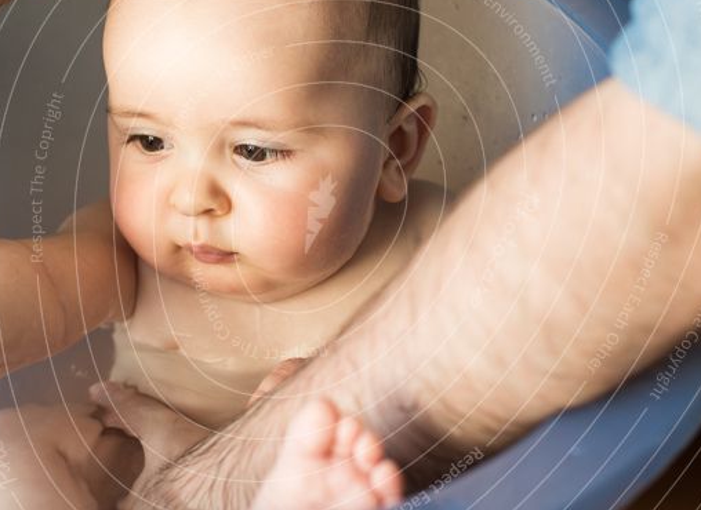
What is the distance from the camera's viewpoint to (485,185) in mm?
412

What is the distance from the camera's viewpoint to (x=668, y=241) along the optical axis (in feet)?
1.14

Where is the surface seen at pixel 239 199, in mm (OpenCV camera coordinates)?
(-39, -20, 402)

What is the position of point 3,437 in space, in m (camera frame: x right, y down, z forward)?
(-0.12, 0.07, 0.41)

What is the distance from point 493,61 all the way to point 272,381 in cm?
17

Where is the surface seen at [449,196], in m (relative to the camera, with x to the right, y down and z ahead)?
(0.04, -0.02, 0.46)

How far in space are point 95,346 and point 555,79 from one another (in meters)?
0.21

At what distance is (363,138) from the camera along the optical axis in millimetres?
427

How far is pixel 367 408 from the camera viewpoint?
387 mm

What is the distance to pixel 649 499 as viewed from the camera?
0.38 metres

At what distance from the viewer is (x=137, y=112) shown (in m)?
0.42

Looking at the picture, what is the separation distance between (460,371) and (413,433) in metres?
0.03

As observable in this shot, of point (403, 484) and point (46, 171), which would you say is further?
point (46, 171)

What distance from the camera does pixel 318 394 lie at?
395mm

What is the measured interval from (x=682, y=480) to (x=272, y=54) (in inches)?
7.9

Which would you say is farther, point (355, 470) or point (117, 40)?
point (117, 40)

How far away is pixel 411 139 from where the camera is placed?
0.46 meters

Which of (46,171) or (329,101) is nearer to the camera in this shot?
(329,101)

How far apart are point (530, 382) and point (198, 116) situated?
0.15 m

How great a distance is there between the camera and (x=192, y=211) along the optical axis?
1.34 feet

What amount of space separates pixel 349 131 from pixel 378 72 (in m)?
0.03
